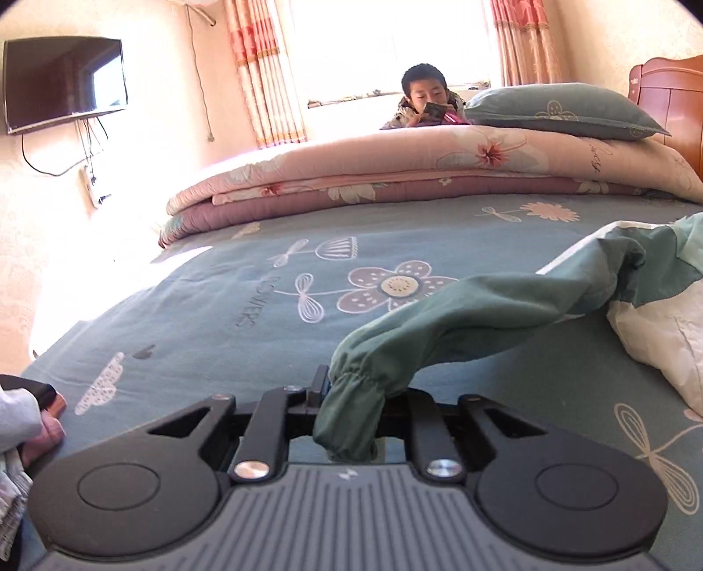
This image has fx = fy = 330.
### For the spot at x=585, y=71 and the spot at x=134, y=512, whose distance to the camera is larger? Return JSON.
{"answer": "spot at x=585, y=71"}

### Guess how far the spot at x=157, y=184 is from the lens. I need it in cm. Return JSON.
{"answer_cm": 151.7}

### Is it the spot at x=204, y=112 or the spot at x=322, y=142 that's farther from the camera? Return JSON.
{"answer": "spot at x=204, y=112"}

